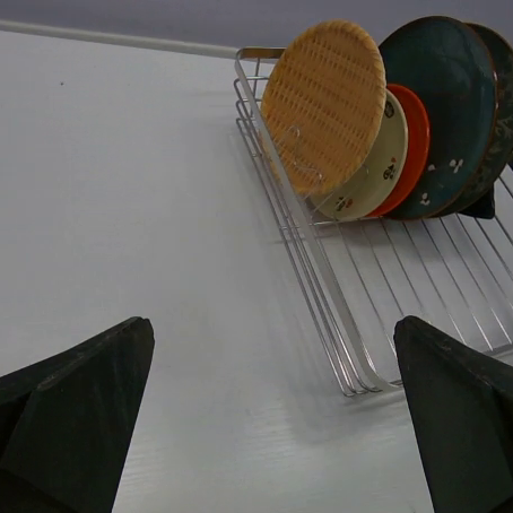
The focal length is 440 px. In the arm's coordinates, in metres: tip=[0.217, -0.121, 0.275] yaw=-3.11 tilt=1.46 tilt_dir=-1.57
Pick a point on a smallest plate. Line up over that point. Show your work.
Smallest plate: pixel (372, 183)
Where the gripper would land: (199, 463)
Gap right in the image ~ 0.148 m
Gap up in the image ~ 0.274 m
Image right, in the arm's axes = (cos(yaw), sin(yaw)) = (cos(-3.11), sin(-3.11)) = (-1.000, -0.032)
Image up, in the arm's axes = (-sin(yaw), cos(yaw)) = (0.032, -1.000)
Move = gap right * image right + gap up * image up = 0.148 * (-1.000, -0.032) + 0.274 * (0.032, -1.000) = (-0.139, -0.279) m
New position = tip + move = (0.217, -0.121) + (-0.139, -0.279) = (0.078, -0.400) m
Distance to move = sqrt((-0.139)**2 + (-0.279)**2) = 0.312 m
Lined up to begin with (within 0.02 m)? 0.312 >= 0.02, so no
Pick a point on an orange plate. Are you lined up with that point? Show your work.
Orange plate: pixel (417, 119)
Where the gripper would land: (199, 463)
Gap right in the image ~ 0.176 m
Gap up in the image ~ 0.317 m
Image right, in the arm's axes = (cos(yaw), sin(yaw)) = (cos(-3.11), sin(-3.11)) = (-1.000, -0.032)
Image up, in the arm's axes = (-sin(yaw), cos(yaw)) = (0.032, -1.000)
Move = gap right * image right + gap up * image up = 0.176 * (-1.000, -0.032) + 0.317 * (0.032, -1.000) = (-0.166, -0.323) m
New position = tip + move = (0.217, -0.121) + (-0.166, -0.323) = (0.051, -0.444) m
Distance to move = sqrt((-0.166)**2 + (-0.323)**2) = 0.363 m
Lined up (within 0.02 m)? 0.363 >= 0.02, so no
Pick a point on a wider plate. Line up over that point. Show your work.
Wider plate: pixel (437, 57)
Where the gripper would land: (199, 463)
Gap right in the image ~ 0.185 m
Gap up in the image ~ 0.363 m
Image right, in the arm's axes = (cos(yaw), sin(yaw)) = (cos(-3.11), sin(-3.11)) = (-1.000, -0.032)
Image up, in the arm's axes = (-sin(yaw), cos(yaw)) = (0.032, -1.000)
Move = gap right * image right + gap up * image up = 0.185 * (-1.000, -0.032) + 0.363 * (0.032, -1.000) = (-0.173, -0.369) m
New position = tip + move = (0.217, -0.121) + (-0.173, -0.369) = (0.044, -0.490) m
Distance to move = sqrt((-0.173)**2 + (-0.369)**2) = 0.408 m
Lined up to begin with (within 0.02 m)? 0.408 >= 0.02, so no
